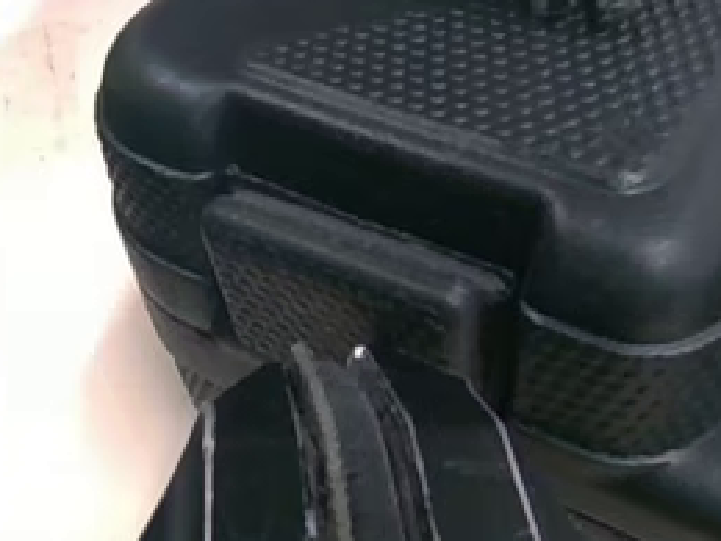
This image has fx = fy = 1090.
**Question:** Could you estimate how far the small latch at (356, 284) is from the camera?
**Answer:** 0.103 m

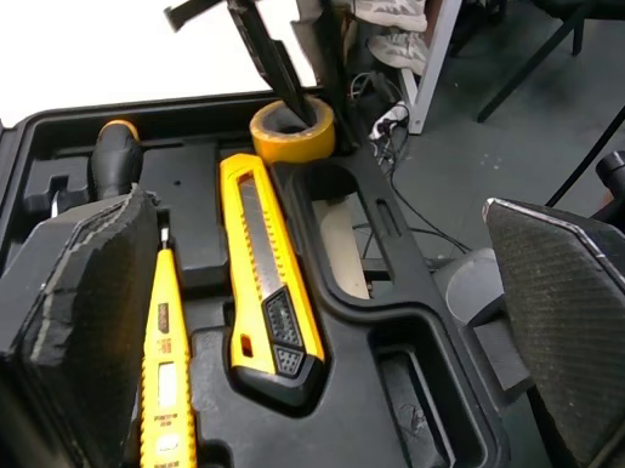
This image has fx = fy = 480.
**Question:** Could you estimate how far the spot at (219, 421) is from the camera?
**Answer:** 0.169 m

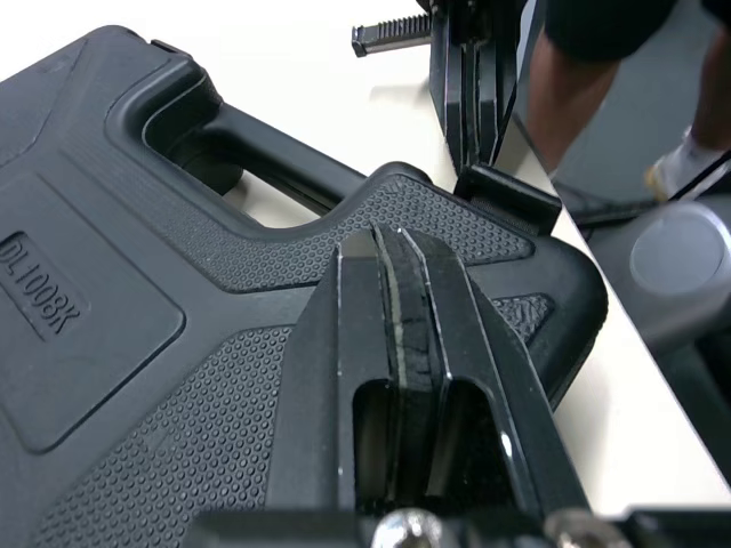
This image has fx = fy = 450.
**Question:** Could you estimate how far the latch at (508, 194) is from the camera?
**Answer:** 0.141 m

